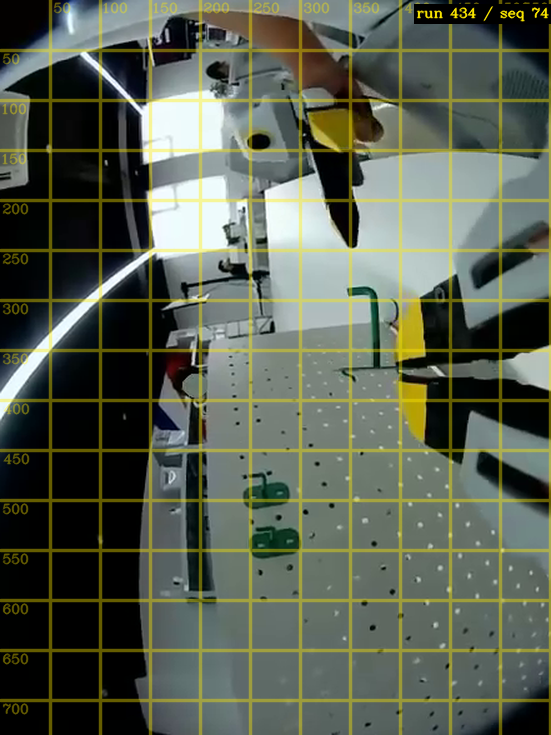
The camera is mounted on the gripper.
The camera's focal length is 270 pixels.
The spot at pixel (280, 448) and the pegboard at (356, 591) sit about 17.4cm from each other.
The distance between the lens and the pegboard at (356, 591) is 15.0cm.
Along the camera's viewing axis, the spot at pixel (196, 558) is 187.5cm out.
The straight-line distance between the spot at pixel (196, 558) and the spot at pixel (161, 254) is 537.5cm.
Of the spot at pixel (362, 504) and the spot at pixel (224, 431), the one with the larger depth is the spot at pixel (224, 431).
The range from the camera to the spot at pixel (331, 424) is 30.9cm.
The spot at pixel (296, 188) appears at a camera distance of 92.3cm.
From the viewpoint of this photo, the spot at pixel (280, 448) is 28.4cm away.
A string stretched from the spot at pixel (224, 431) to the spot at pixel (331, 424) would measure 13.0cm.
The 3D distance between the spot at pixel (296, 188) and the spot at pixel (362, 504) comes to 113.0cm.
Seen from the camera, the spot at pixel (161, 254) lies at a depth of 486.5cm.
